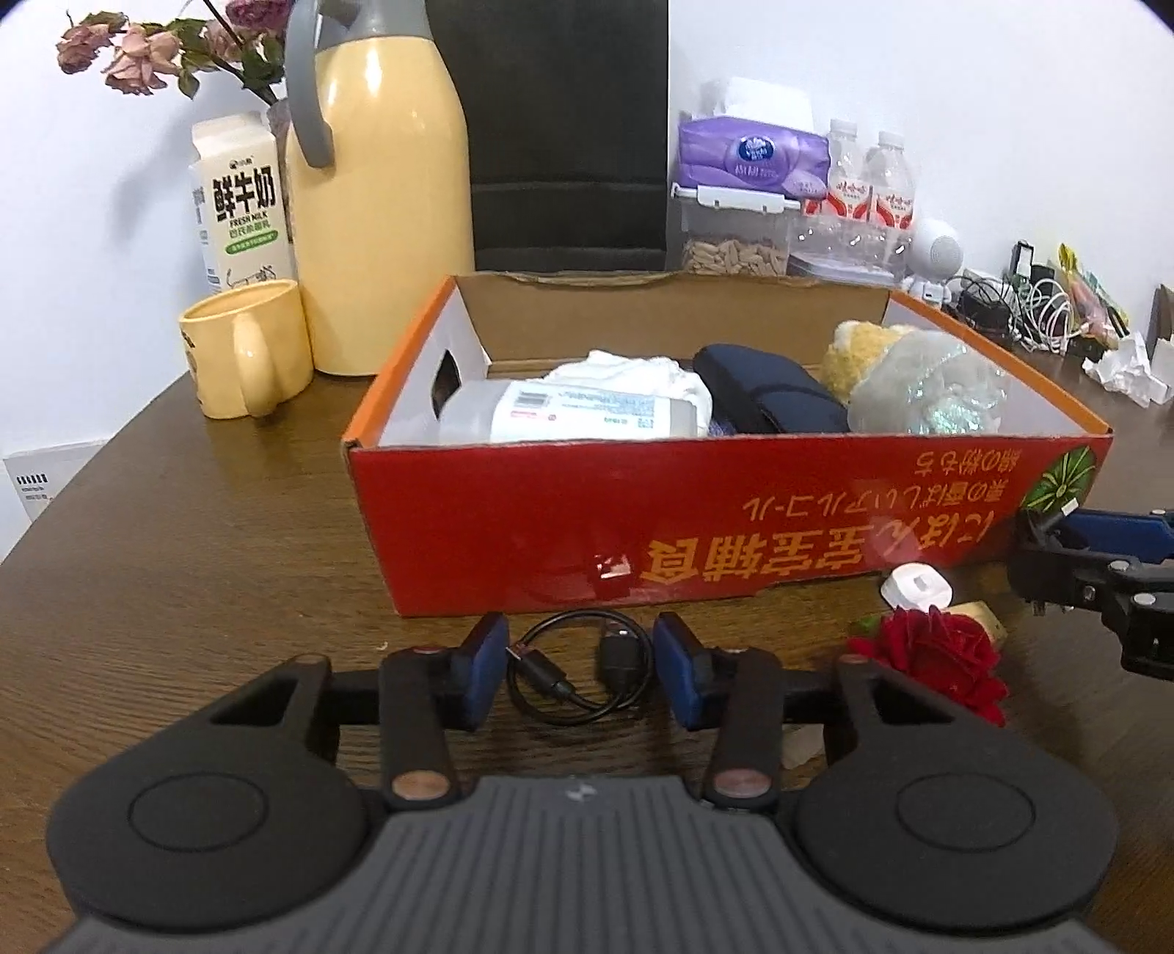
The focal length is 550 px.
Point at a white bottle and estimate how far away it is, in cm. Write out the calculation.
Pixel: (486, 412)
Endpoints: (440, 413), (693, 406)
Apparent size = √((693 − 440)² + (413 − 406)²) = 253 px
True size ≈ 8.4 cm
Distance from the camera = focal length × true size / apparent size = 550 × 8.4 / 253 = 18.3 cm
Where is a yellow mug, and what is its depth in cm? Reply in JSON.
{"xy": [246, 343], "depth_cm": 27.7}
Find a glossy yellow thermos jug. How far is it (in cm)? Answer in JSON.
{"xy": [376, 157], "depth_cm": 28.9}
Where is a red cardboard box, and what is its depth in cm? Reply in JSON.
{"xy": [507, 528], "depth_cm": 16.3}
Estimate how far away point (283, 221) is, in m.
0.397
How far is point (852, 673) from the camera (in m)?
0.087
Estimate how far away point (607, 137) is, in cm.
41.0
